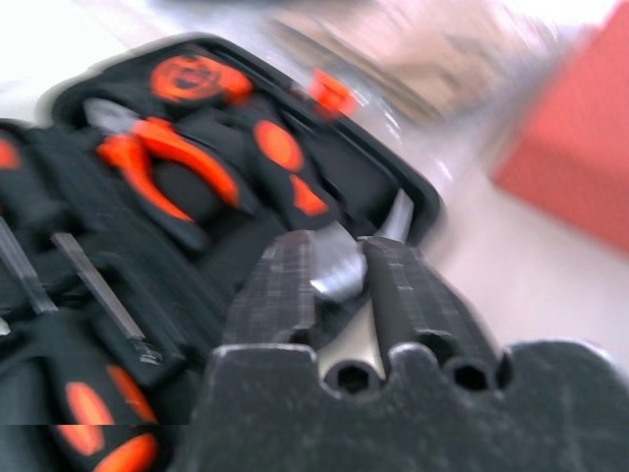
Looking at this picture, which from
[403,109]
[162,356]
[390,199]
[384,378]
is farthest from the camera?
[403,109]

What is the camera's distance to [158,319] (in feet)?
0.58

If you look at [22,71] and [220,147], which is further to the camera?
[22,71]

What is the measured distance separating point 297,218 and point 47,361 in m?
0.13

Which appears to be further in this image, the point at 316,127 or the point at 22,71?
the point at 22,71

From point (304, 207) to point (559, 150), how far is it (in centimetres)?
15.0

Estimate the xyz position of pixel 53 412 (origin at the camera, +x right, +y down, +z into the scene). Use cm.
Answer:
(-10.2, 7.0, 15.2)

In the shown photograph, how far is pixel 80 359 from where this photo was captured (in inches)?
6.46

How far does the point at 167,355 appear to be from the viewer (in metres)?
0.17

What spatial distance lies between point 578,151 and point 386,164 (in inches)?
4.20

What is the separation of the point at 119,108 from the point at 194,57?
6.6 cm

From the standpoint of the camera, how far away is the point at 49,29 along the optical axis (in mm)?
353

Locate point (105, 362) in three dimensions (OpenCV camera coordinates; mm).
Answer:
(-89, 55, 167)

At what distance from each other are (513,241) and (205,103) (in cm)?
21.5

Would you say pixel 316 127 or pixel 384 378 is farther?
pixel 316 127

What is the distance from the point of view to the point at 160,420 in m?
0.16

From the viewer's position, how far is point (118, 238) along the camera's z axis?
19.2 centimetres

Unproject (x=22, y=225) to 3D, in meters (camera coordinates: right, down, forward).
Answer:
(-0.148, -0.005, 0.198)

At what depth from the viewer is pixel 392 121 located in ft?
0.92

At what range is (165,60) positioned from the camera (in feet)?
0.91

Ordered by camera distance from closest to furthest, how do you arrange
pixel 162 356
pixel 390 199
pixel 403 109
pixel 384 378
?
1. pixel 384 378
2. pixel 162 356
3. pixel 390 199
4. pixel 403 109

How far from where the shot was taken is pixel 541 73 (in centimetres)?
31.5

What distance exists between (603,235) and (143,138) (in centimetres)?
28.5
